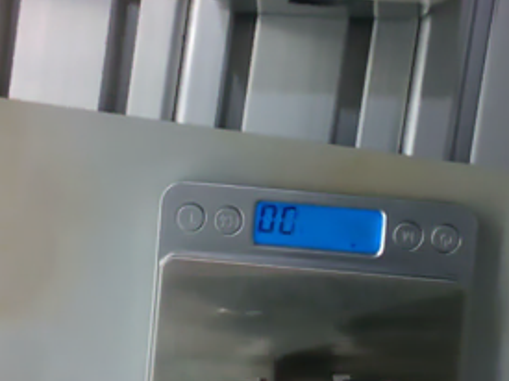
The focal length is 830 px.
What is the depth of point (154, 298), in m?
0.270
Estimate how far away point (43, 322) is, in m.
0.281
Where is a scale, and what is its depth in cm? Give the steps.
Pixel: (315, 280)
Opposite edges: (156, 294), (464, 318)
Apparent span = √((464 − 156)² + (318 − 294)²) = 309 px
Physical span ≈ 10.0 cm
Depth = focal length × physical span ÷ apparent span = 830 × 10.0 ÷ 309 = 26.9 cm
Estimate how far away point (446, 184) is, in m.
0.280
